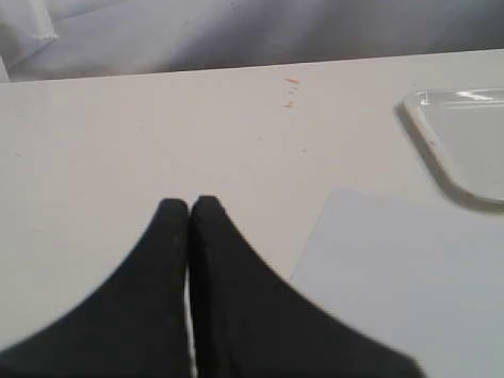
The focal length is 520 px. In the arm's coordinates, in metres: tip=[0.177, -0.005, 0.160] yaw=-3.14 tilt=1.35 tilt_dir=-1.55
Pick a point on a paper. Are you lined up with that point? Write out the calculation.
Paper: at (427, 280)
Where the gripper would land if it went straight down: below the image
Error right in the image ≈ 0.145 m
Error up in the image ≈ 0.156 m
Image right, in the arm's axes = (cos(yaw), sin(yaw)) = (cos(-3.14), sin(-3.14)) = (-1.000, -0.002)
Image up, in the arm's axes = (-sin(yaw), cos(yaw)) = (0.002, -1.000)
Move = error right × image right + error up × image up = 0.145 × (-1.000, -0.002) + 0.156 × (0.002, -1.000) = (-0.145, -0.156) m
New position = tip + move = (0.177, -0.005) + (-0.145, -0.156) = (0.032, -0.161) m
Distance to move = √((-0.145)² + (-0.156)²) = 0.213 m
Lined up (within 0.02 m)? 0.213 ≥ 0.02, so no
